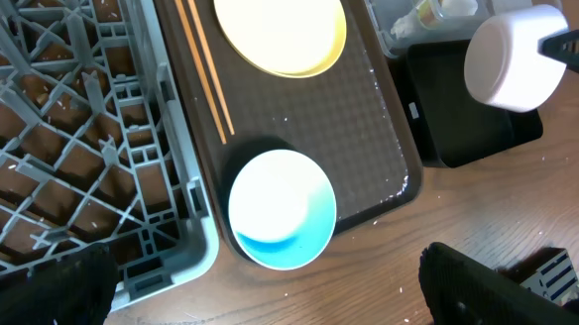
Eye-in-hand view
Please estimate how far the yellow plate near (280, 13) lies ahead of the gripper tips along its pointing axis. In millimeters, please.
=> 388 mm
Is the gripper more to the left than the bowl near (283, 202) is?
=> Yes
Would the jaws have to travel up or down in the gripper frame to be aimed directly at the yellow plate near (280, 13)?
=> Up
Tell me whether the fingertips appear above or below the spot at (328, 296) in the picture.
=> Above
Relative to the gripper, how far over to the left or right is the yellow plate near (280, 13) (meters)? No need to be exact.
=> 0.02 m right
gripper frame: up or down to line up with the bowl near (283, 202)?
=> Down
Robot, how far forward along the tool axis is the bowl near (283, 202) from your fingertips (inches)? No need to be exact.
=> 9 in
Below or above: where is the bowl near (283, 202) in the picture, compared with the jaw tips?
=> Above
